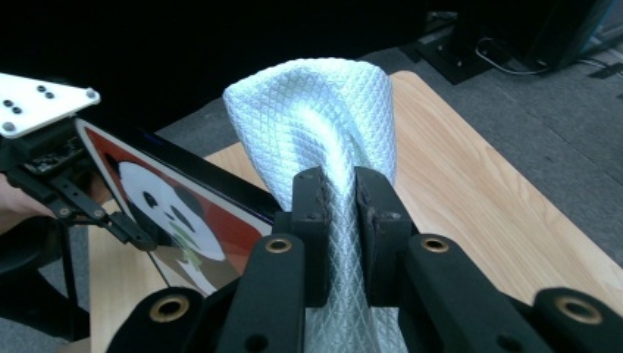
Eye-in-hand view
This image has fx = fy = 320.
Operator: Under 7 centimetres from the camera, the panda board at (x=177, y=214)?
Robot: no
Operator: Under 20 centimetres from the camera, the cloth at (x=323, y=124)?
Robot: yes
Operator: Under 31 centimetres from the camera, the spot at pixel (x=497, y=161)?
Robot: no
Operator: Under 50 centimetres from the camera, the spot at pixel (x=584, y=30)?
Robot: no
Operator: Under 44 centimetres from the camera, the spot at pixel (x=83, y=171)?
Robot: yes
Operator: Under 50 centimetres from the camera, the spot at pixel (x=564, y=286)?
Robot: yes
